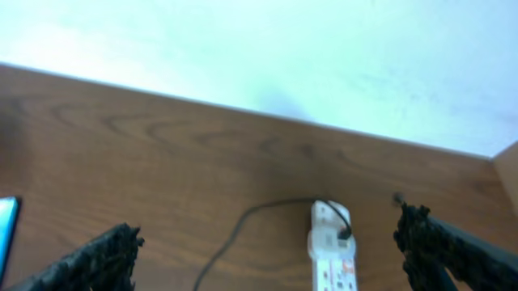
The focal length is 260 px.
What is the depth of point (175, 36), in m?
0.483
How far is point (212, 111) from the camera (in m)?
0.604
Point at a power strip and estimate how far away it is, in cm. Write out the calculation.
Pixel: (332, 251)
Opposite edges: (308, 247), (355, 245)
Size in pixels = √((355 - 308)² + (247 - 245)²) = 47 px
Physical size ≈ 7.4 cm
Distance from the camera = focal length × physical size / size in pixels = 260 × 7.4 / 47 = 40.9 cm
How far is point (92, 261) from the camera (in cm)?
6.8
